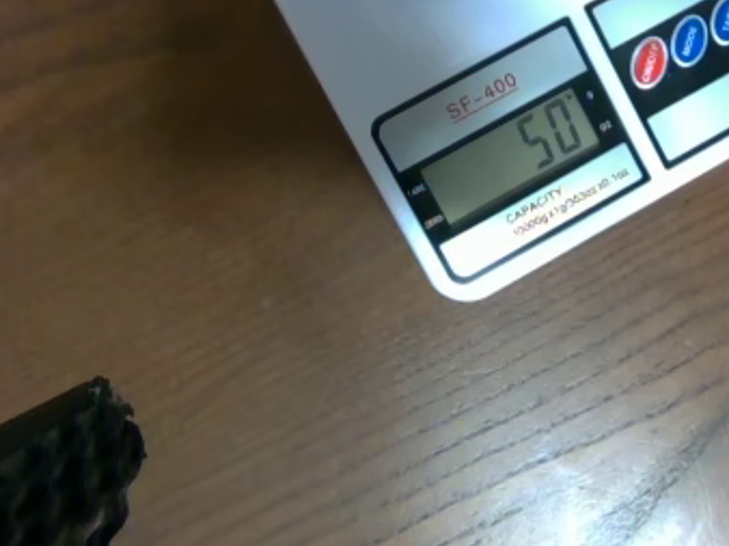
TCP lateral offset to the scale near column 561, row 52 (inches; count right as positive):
+1.1
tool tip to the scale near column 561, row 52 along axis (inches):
5.5
